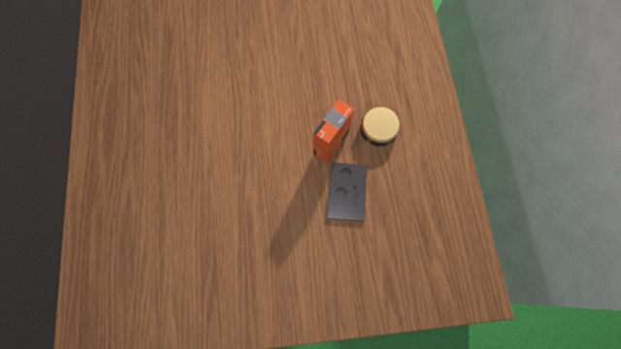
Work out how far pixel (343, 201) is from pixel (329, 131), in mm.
163
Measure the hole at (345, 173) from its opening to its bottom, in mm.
5
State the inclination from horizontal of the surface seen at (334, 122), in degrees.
0
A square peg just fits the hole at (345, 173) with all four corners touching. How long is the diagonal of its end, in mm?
26
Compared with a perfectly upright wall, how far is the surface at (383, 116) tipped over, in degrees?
90
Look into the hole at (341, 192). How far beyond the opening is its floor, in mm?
5
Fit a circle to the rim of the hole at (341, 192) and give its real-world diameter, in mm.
25
